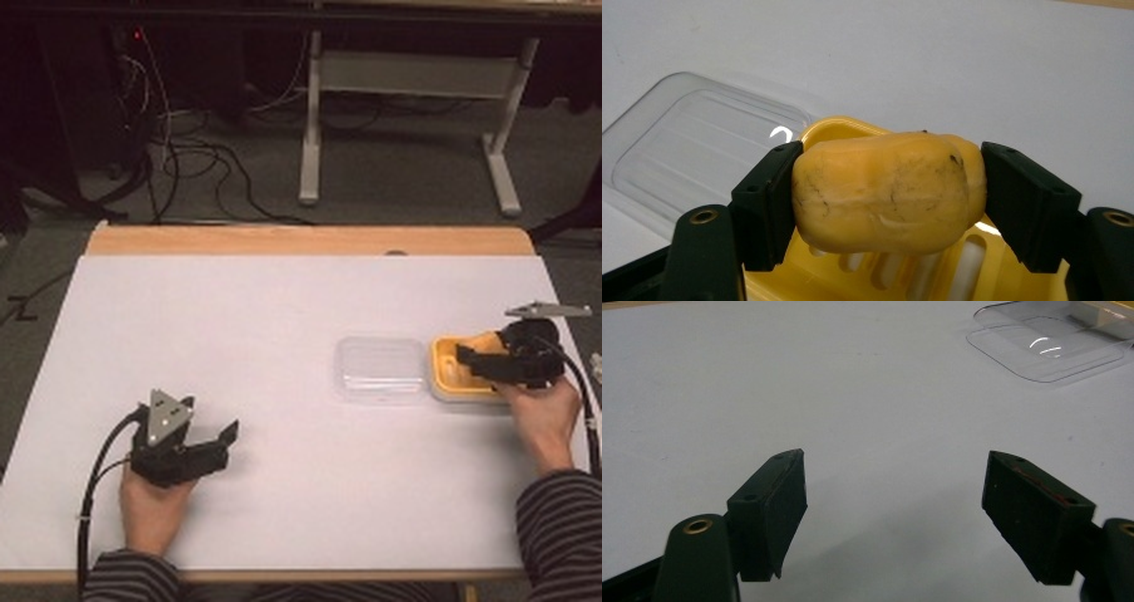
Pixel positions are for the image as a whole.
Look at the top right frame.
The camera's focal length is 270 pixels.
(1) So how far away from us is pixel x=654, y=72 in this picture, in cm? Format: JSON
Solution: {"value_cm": 24}
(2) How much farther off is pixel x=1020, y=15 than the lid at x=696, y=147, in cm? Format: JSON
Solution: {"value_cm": 4}
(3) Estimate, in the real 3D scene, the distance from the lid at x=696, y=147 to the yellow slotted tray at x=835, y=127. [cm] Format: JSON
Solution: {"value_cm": 11}
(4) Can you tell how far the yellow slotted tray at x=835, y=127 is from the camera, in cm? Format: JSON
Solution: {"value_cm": 14}
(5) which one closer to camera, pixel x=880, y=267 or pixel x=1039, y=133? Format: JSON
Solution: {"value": "pixel x=880, y=267"}
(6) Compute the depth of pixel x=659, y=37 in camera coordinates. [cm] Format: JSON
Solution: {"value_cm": 26}
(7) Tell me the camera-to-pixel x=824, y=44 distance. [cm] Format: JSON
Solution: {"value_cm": 23}
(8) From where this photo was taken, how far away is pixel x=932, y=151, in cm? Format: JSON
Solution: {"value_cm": 7}
